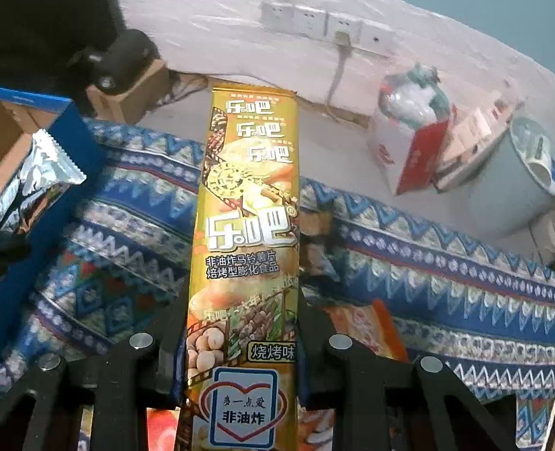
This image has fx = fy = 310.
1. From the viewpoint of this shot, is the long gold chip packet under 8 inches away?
yes
